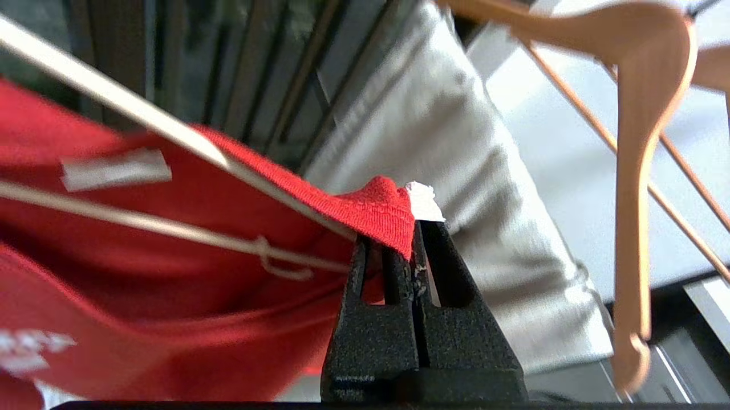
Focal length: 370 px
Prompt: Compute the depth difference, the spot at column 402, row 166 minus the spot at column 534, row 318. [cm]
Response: Roughly 12.3 centimetres.

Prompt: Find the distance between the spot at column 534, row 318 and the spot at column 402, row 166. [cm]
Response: I get 22.2 centimetres.

